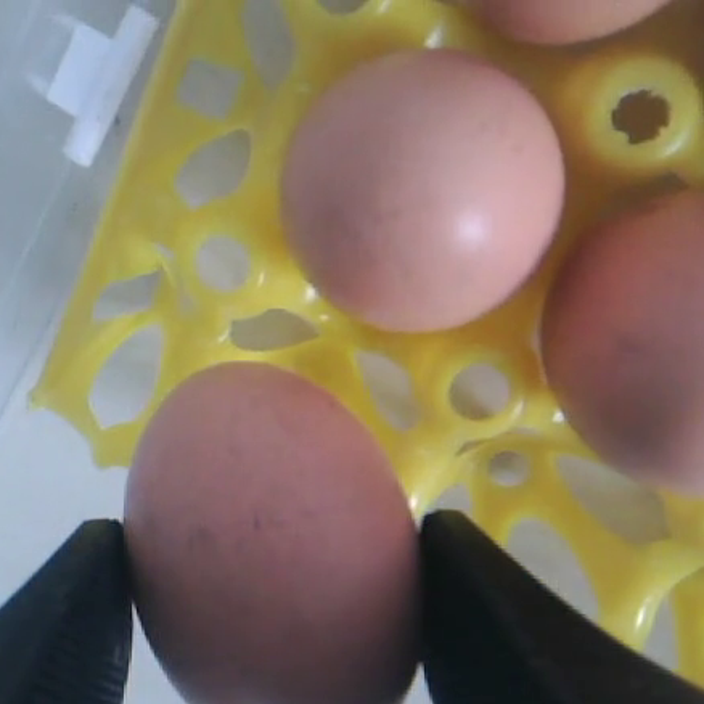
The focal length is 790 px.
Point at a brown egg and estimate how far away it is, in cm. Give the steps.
Position in the image: (269, 523)
Opposite edges: (132, 564), (417, 564)
Size in pixels = 417 − 132 = 285 px
Actual size ≈ 3.8 cm
Distance = focal length × actual size ÷ size in pixels = 790 × 3.8 ÷ 285 = 10.5 cm
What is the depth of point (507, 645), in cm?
8.2
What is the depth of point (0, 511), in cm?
21.1
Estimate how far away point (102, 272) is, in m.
0.155
